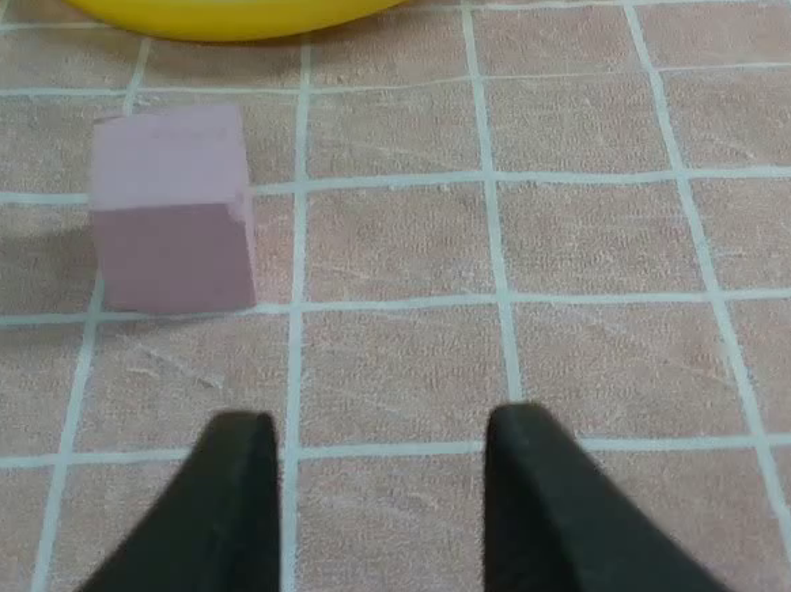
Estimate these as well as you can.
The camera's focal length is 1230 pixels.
Operator: Find the depth of the small pink cube near (170,182). Use meters. Round it.
Robot: 0.27
Operator: I'd like to know the width of the small pink cube near (170,182). Use meters. Round it.
Robot: 0.03
